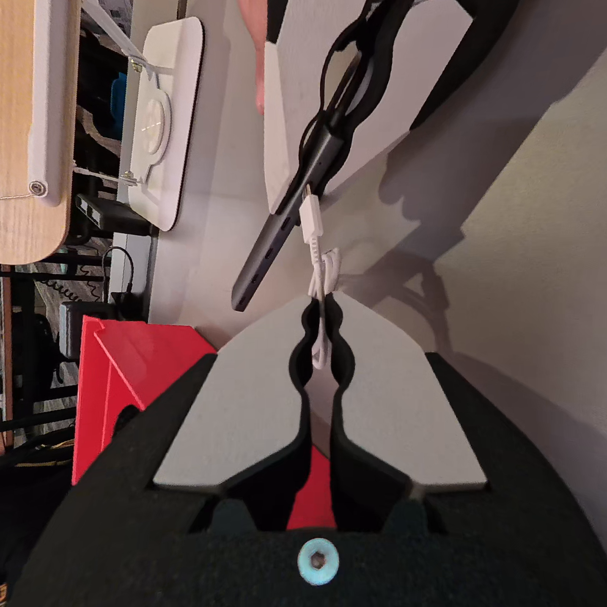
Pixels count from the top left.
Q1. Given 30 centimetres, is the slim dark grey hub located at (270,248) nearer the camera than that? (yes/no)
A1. yes

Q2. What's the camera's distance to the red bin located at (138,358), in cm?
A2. 29.0 centimetres

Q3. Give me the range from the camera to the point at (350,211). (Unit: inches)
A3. 9.3 inches

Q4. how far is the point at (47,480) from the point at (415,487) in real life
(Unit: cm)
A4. 137.2 centimetres

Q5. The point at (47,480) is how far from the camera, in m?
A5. 1.058 metres

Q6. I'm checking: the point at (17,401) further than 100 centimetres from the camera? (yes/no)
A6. yes

